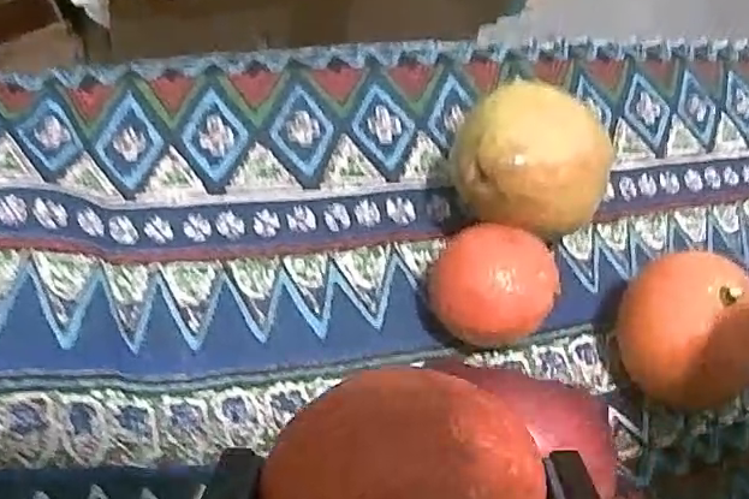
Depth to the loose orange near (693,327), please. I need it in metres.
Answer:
It's about 0.260 m away.
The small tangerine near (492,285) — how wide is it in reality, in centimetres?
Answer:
The small tangerine near (492,285): about 4.5 cm.
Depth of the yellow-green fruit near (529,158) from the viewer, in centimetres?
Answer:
Maybe 26.1 cm.
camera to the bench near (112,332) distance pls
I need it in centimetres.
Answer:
Approximately 24.1 cm.
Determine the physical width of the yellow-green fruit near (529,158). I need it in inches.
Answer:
About 2.5 in, judging by the image.
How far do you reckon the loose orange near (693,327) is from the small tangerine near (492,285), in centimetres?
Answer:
Straight line: 7.9 cm.
